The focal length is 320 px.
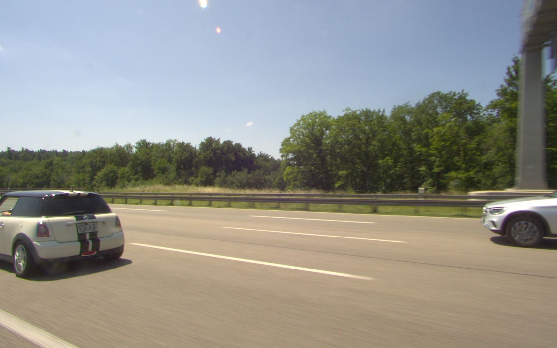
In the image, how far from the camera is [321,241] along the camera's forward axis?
8513 mm

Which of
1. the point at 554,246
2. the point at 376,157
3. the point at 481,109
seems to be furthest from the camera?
the point at 481,109

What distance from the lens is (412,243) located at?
8260 mm

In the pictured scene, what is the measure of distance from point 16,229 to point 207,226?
6527 mm

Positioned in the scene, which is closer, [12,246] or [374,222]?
[12,246]

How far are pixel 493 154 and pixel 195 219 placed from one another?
151 ft

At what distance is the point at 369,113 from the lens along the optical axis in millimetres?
53401

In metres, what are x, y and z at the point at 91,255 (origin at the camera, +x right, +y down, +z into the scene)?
(-2.71, 1.13, 4.67)

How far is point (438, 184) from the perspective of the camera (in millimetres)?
50870

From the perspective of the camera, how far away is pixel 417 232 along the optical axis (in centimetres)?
1011

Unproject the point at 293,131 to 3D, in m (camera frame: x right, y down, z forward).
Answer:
(2.91, -7.96, 63.21)

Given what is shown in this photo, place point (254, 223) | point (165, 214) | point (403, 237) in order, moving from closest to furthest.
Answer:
point (403, 237) < point (254, 223) < point (165, 214)

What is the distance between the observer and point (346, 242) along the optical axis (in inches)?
329

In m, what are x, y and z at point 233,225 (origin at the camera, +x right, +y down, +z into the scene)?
(-1.70, 1.88, 12.34)

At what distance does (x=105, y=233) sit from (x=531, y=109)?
18352mm

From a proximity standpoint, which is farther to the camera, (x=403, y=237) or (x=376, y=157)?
(x=376, y=157)

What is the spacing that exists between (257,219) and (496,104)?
4333cm

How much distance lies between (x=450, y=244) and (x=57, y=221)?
27.5 feet

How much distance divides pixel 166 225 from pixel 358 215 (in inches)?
357

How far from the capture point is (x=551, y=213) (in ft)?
23.9

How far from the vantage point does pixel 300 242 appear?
8448 millimetres

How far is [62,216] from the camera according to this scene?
15.3ft

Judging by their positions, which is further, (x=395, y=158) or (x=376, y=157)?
(x=395, y=158)
